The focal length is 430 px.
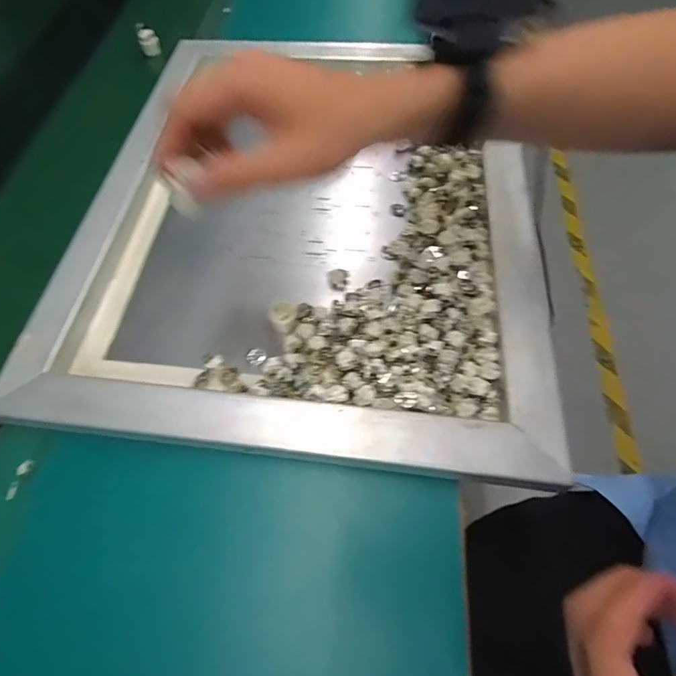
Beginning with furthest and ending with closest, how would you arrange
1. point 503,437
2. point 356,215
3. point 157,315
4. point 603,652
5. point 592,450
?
point 592,450, point 356,215, point 157,315, point 503,437, point 603,652

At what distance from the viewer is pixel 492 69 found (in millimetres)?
246

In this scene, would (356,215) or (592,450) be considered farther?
(592,450)

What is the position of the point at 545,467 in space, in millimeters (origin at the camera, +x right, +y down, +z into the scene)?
(134, 83, 290)

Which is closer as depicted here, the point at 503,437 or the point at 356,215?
the point at 503,437

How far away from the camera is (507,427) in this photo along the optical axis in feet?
0.991

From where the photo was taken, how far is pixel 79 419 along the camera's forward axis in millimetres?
302

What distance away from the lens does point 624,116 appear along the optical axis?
0.284 m

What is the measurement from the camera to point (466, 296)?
14.13 inches

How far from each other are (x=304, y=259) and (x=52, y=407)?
0.778 feet

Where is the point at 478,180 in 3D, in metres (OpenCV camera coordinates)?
(0.141, -0.160, 0.435)

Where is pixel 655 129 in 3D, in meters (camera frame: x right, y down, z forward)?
(0.208, -0.138, 0.287)

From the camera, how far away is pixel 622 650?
20.2cm

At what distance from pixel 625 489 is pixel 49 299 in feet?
1.949

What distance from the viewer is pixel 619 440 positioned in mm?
1059

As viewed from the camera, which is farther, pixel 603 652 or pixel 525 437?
pixel 525 437

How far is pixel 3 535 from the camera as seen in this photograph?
0.296 m

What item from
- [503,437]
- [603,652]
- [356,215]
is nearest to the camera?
[603,652]

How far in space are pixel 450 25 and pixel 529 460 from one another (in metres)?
0.266

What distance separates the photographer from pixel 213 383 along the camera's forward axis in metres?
0.341

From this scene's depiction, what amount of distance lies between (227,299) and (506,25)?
0.288m

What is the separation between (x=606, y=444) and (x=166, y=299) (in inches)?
41.90

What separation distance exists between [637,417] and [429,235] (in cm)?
100.1
